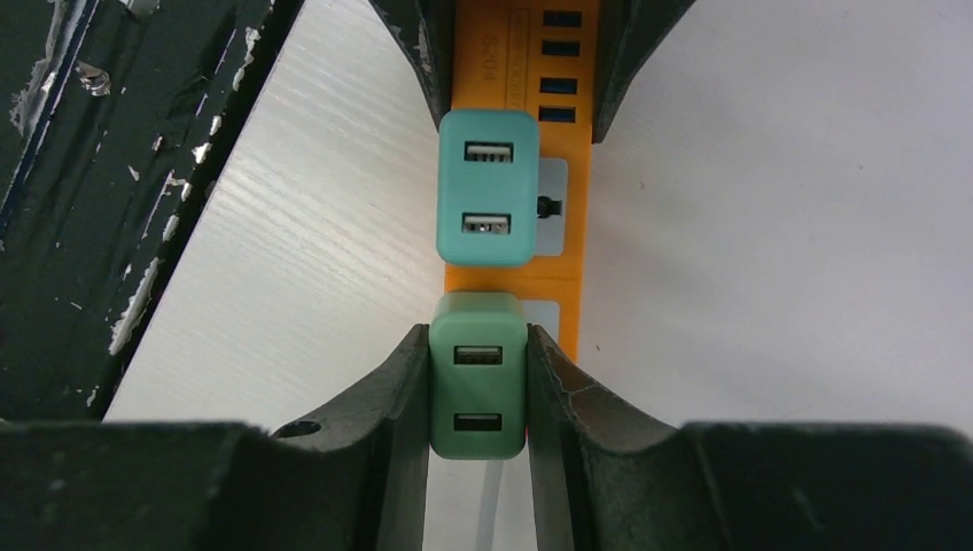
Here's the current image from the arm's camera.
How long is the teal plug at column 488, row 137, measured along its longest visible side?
About 39 millimetres, I think.

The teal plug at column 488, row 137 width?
roughly 25 millimetres

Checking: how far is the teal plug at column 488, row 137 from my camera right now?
About 124 millimetres from the camera.

